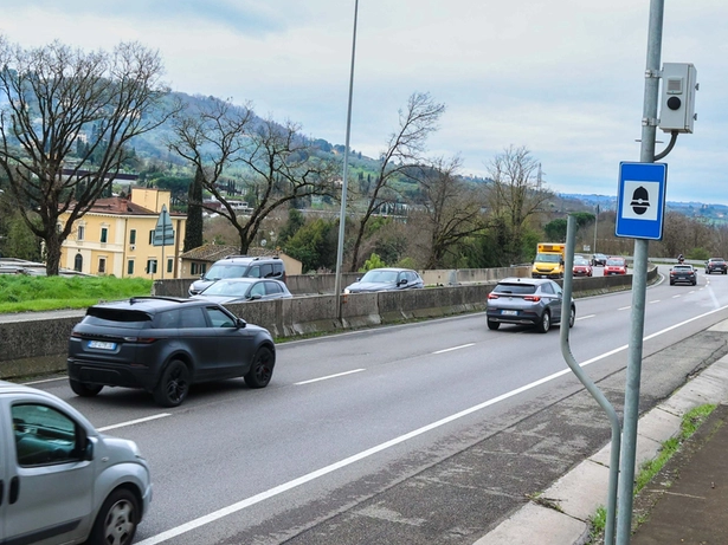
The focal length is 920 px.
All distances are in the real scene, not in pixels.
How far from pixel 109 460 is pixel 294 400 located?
7676mm

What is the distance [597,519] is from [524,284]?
20.3 meters

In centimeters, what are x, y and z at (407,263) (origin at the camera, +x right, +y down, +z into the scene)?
(341, -74, 7175)

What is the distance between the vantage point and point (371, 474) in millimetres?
10442

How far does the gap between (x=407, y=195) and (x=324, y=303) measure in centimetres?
5143

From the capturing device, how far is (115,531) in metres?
7.38

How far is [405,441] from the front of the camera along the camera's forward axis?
12.3m

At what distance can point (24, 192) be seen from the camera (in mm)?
55850

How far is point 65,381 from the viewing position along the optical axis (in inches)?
620

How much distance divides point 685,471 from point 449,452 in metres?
2.89

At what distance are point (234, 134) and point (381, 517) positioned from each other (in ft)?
171

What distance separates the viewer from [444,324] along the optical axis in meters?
30.4

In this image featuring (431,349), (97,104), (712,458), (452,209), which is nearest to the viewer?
(712,458)

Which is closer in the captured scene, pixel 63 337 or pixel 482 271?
pixel 63 337

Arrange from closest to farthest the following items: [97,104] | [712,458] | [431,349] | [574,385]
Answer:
[712,458]
[574,385]
[431,349]
[97,104]

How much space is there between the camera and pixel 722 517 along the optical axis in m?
8.68

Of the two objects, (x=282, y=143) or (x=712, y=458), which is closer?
(x=712, y=458)

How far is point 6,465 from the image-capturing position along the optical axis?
630cm

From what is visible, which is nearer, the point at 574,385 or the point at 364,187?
the point at 574,385

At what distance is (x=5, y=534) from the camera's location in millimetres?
6297

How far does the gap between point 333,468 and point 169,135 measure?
53.4m

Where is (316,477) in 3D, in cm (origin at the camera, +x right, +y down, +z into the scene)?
(-53, 227, 1016)

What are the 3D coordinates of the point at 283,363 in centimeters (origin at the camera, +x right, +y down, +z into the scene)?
(-171, 194, 1946)
